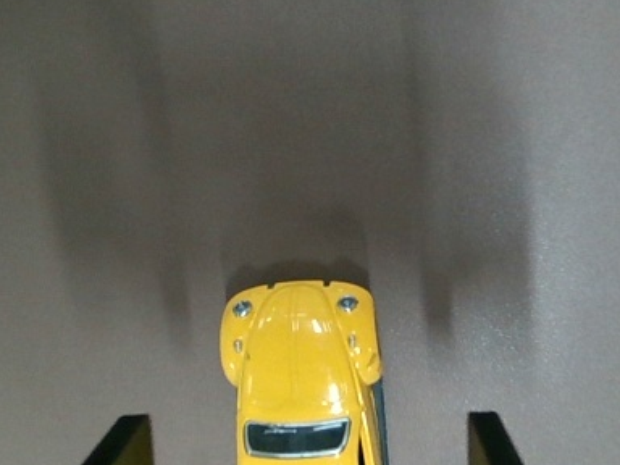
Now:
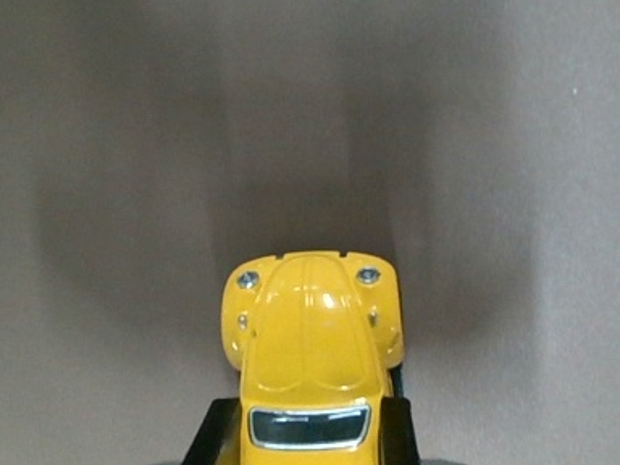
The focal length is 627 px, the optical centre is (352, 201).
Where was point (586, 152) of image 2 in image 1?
[540, 364]
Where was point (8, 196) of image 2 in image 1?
[52, 395]
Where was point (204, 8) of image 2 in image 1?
[215, 247]
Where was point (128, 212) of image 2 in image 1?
[154, 410]
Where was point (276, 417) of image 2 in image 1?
moved
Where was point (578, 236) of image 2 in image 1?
[535, 432]
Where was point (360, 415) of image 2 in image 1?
moved
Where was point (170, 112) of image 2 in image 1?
[188, 330]
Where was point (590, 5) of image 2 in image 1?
[541, 246]
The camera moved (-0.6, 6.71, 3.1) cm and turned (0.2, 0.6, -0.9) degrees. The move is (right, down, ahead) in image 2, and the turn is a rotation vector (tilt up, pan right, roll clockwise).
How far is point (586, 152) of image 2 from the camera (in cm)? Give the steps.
In image 1: (540, 364)
Lens distortion: small
With the camera's turn undone = (540, 364) rotated by (-0.2, -0.6, 0.9) degrees = (530, 369)
Disparity in y = 369 - 152 = 217 px
Pixels from centre = 369 - 201 = 168 px
Depth = (focal length * move down - pixels from centre * move ahead) / disparity = (627 * 6.71 - 168 * 3.1) / 217 = (4207.17 - 520.8) / 217 = 3686.37 / 217 = 17.0 cm
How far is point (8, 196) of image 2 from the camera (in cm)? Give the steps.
In image 1: (52, 395)
Lens distortion: small
With the camera's turn undone = (52, 395) rotated by (-0.2, -0.6, 0.9) degrees = (41, 394)
Disparity in y = 394 - 196 = 198 px
Pixels from centre = 394 - 201 = 193 px
Depth = (focal length * move down - pixels from centre * move ahead) / disparity = (627 * 6.71 - 193 * 3.1) / 198 = (4207.17 - 598.3) / 198 = 3608.87 / 198 = 18.2 cm
